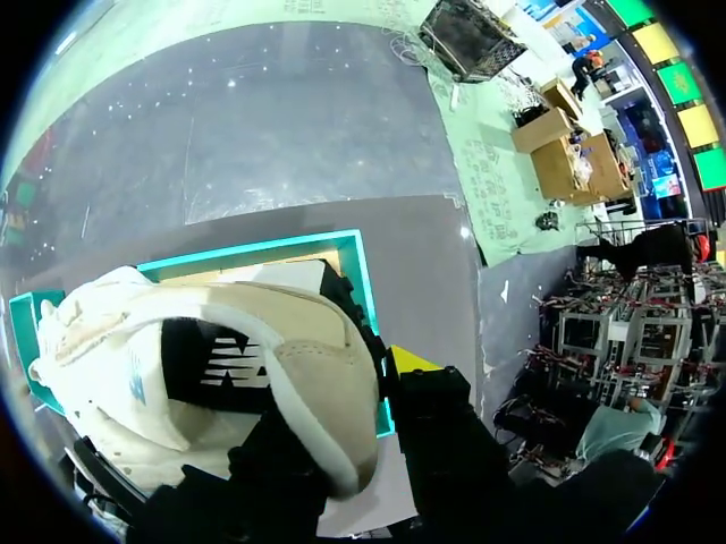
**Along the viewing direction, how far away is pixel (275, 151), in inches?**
44.7 inches

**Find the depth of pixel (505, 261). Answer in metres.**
1.546 metres

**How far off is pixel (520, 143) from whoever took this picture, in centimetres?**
168.3 centimetres

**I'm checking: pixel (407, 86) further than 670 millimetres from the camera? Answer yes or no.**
yes

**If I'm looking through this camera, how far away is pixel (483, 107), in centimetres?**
162.7 centimetres

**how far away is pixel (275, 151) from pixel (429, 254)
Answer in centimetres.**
107.2 centimetres

